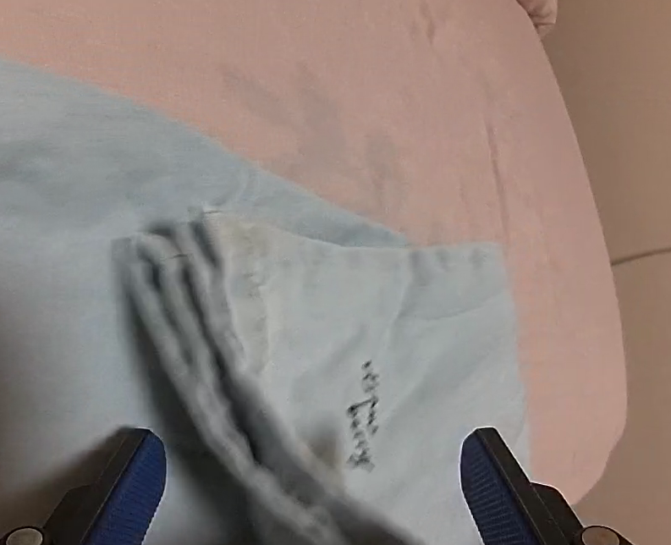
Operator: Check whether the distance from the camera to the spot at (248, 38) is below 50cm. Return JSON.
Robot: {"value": true}
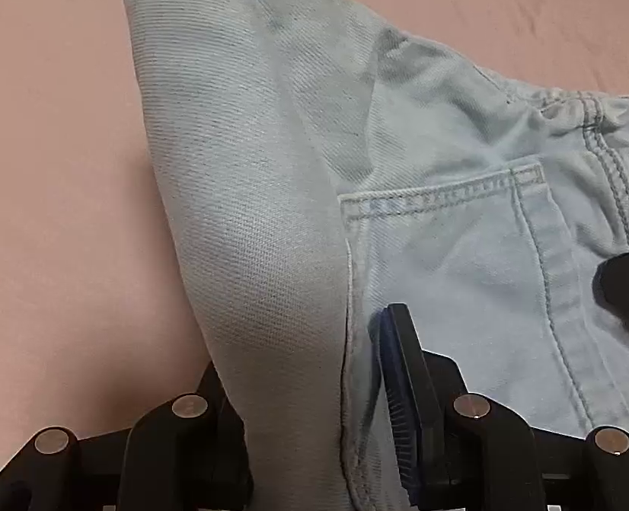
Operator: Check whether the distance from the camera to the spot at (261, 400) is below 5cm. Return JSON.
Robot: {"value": false}
